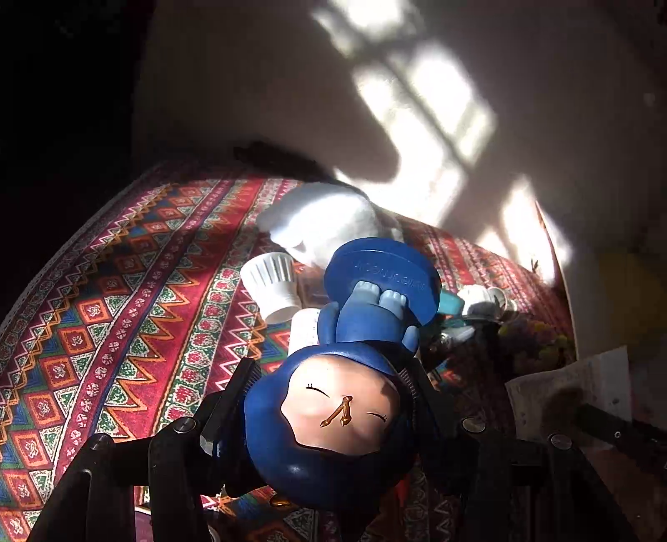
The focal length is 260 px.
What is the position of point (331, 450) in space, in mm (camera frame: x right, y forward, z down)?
(0, 62, 48)

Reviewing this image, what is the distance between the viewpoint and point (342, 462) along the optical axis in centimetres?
6.0

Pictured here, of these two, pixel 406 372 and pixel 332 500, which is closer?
pixel 332 500

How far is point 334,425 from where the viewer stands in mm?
67

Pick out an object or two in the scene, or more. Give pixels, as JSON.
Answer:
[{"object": "blue figurine", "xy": [367, 329]}, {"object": "patterned tablecloth", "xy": [104, 292]}]

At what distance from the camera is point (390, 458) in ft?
0.211

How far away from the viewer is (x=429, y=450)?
0.203 feet

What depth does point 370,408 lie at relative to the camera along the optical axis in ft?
0.235

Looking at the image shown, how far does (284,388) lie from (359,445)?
30 millimetres

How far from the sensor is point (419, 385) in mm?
86

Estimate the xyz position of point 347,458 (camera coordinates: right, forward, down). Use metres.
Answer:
(0.005, 0.060, 0.050)

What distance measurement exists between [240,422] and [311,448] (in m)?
0.027

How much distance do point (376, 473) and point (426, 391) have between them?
3.4cm

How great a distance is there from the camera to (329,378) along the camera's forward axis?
7.7 centimetres

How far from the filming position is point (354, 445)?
64 millimetres
